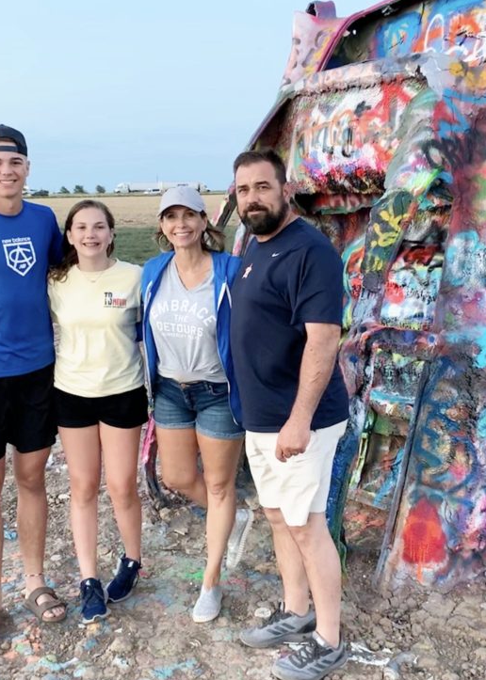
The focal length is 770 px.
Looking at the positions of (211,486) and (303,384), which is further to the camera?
(211,486)

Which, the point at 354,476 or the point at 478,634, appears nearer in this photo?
the point at 478,634

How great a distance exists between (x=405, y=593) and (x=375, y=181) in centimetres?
208

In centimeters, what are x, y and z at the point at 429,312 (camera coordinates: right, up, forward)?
(89, 13, 370)

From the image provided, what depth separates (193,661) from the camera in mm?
3233

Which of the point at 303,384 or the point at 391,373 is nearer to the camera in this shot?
the point at 303,384

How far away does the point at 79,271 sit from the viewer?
3336 millimetres

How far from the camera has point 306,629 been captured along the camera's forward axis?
11.0 feet

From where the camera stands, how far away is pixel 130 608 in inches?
142

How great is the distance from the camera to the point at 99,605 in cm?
350

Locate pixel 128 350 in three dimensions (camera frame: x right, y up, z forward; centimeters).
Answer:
(-50, -4, 338)

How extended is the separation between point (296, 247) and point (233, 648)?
5.71 ft

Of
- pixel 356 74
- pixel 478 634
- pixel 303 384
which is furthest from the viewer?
pixel 356 74

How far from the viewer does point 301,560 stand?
132 inches

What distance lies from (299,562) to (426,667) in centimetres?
64

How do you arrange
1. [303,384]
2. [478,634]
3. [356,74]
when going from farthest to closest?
[356,74]
[478,634]
[303,384]

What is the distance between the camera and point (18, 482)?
3.50m

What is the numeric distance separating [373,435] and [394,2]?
237 centimetres

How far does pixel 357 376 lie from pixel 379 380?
11 centimetres

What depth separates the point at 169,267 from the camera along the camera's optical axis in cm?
333

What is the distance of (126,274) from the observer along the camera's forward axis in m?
3.37

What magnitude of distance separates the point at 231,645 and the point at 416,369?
1464 millimetres

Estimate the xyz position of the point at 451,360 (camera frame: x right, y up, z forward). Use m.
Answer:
(0.95, -0.09, 3.56)
